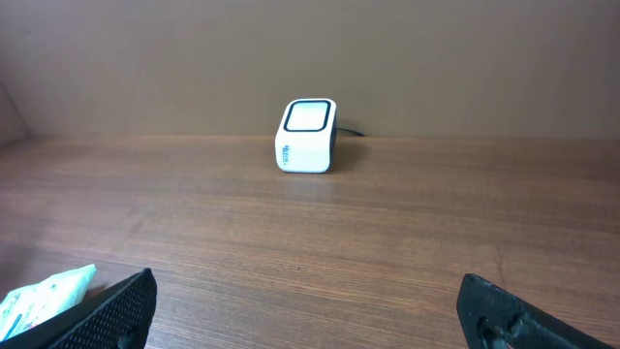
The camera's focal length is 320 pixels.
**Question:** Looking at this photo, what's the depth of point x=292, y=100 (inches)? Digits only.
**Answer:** 25.1

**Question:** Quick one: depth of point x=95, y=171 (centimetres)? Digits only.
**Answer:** 62.5

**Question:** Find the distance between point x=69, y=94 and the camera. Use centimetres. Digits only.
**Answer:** 78.8

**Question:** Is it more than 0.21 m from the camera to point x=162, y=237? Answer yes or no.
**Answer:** yes

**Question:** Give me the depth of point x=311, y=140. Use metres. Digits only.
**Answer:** 0.498

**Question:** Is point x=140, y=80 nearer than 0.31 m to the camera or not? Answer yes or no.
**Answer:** no

